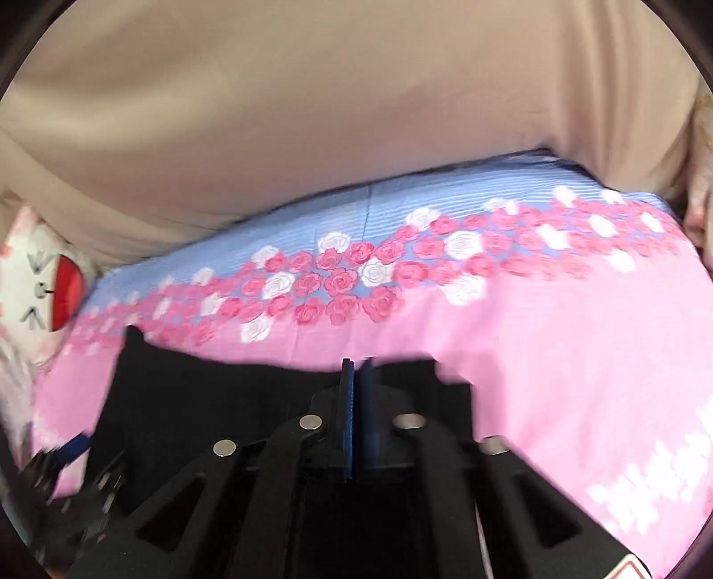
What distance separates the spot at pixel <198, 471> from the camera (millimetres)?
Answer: 54
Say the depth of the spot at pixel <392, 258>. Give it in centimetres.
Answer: 26.8
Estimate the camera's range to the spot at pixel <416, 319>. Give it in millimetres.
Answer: 218
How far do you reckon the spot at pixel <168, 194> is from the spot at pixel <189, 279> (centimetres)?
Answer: 12.7
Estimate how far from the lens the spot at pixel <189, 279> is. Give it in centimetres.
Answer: 34.6
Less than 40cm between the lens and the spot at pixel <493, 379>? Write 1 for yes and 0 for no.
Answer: 1
